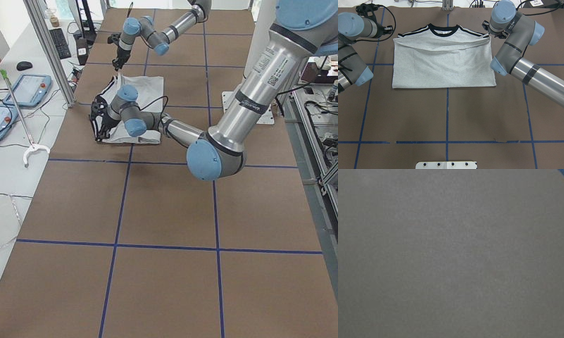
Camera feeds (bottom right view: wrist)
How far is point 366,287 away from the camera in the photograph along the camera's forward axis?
0.263 m

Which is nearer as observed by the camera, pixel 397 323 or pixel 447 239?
pixel 397 323

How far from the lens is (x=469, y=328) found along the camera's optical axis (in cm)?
23.8

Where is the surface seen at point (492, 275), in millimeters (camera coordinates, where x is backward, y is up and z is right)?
(-255, -16, 29)

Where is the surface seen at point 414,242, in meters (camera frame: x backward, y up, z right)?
(-0.275, 0.008, -0.028)

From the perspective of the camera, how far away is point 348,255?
0.277m

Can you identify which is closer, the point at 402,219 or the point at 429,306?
the point at 429,306

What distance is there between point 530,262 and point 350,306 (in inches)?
5.17

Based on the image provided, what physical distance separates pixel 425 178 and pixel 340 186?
0.072m

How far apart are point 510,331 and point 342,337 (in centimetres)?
11.3

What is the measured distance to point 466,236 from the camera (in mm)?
272

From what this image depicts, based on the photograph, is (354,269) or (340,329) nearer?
(340,329)

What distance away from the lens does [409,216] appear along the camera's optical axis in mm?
287

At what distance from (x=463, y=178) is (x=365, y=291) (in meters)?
0.118

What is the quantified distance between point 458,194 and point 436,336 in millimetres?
115

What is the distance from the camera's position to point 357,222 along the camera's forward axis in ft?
0.953

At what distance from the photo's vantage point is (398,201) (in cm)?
29.4

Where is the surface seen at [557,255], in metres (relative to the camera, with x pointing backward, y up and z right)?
(-0.255, -0.002, 0.075)

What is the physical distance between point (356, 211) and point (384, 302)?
83mm

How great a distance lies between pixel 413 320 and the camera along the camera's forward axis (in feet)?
0.808

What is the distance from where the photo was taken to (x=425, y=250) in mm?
271
